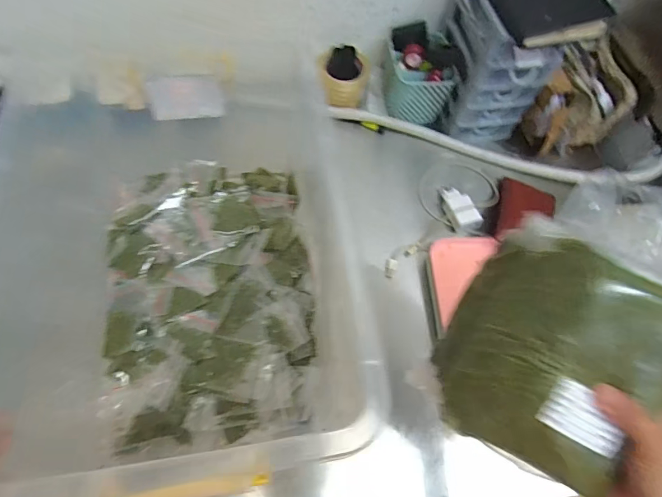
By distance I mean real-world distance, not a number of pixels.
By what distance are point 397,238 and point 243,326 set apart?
1.513 ft

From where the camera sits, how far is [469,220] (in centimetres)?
73.8

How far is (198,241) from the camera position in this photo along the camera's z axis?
643mm

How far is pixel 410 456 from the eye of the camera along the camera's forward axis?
35.43 inches

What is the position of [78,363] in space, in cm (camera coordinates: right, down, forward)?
(-45.2, 20.5, 77.2)

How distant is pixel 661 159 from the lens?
2.576 feet

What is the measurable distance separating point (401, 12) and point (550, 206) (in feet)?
1.45

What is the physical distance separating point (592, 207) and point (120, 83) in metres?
0.86

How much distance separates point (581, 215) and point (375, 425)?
0.60 metres

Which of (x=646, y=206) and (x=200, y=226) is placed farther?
(x=646, y=206)

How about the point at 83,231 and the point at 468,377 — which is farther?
the point at 83,231

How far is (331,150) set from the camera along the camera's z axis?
0.96 m

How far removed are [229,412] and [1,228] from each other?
1.634 ft

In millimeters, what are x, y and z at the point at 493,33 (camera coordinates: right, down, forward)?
(244, -323, 648)

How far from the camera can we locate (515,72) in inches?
27.16

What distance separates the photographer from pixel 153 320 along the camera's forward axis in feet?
1.93

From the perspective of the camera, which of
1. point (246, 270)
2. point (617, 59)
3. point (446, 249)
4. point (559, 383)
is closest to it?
point (559, 383)

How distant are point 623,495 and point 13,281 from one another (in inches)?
33.38

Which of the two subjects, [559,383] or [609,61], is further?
[609,61]

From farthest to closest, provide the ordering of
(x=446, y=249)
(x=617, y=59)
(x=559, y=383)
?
(x=617, y=59), (x=446, y=249), (x=559, y=383)

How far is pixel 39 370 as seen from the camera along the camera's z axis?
0.74 metres

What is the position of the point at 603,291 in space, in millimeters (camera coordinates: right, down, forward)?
(199, 32, 314)

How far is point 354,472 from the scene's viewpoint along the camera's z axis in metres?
0.96
